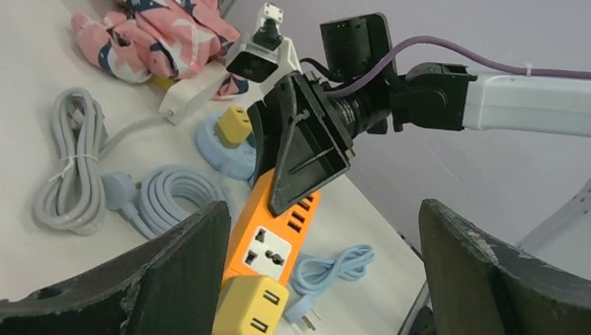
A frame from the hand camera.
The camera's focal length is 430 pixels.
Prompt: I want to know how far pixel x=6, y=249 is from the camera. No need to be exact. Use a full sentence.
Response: By my estimate, pixel x=6, y=249 is 358 mm from the camera.

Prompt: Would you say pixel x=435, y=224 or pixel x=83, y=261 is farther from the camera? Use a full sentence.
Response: Seen from the camera, of pixel x=435, y=224 and pixel x=83, y=261 the further one is pixel x=83, y=261.

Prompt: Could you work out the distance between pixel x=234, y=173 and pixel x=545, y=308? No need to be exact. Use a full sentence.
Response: Pixel x=234, y=173 and pixel x=545, y=308 sit about 549 mm from each other.

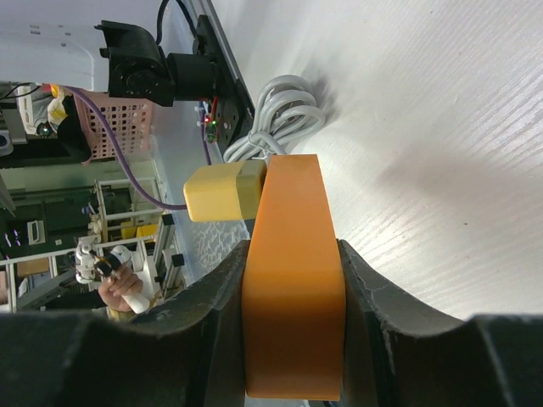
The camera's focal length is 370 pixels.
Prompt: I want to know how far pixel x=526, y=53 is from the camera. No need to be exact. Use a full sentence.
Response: By my estimate, pixel x=526, y=53 is 172 mm from the camera.

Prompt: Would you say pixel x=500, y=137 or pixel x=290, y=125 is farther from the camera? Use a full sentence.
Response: Seen from the camera, of pixel x=500, y=137 and pixel x=290, y=125 the further one is pixel x=290, y=125.

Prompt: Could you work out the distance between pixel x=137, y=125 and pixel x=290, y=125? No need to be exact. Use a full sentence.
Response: Pixel x=137, y=125 and pixel x=290, y=125 sit about 722 mm from each other.

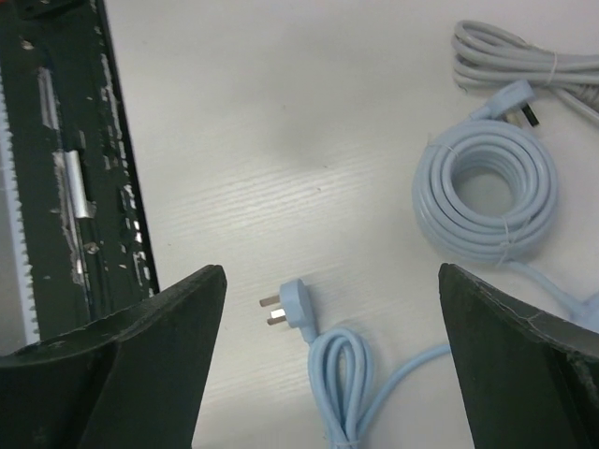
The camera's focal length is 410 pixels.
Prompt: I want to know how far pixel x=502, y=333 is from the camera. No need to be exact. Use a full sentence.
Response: By my estimate, pixel x=502, y=333 is 90 mm from the camera.

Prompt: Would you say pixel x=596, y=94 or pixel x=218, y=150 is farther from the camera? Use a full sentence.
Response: Seen from the camera, of pixel x=596, y=94 and pixel x=218, y=150 the further one is pixel x=218, y=150.

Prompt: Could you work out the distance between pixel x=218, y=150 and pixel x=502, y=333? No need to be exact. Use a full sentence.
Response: Pixel x=218, y=150 and pixel x=502, y=333 sit about 327 mm from each other.

